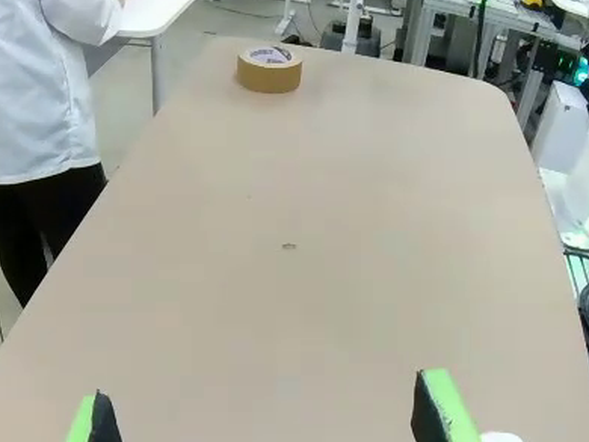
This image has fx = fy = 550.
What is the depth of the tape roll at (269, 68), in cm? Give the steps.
Real size: about 10.5 cm
Edge pixels: (237, 69), (301, 69)
Size in pixels = 301 - 237 = 64 px
Distance = focal length * real size / size in pixels = 550 * 10.5 / 64 = 90.2 cm
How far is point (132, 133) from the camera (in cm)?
241.3
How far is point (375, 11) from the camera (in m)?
2.829
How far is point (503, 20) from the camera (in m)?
1.952
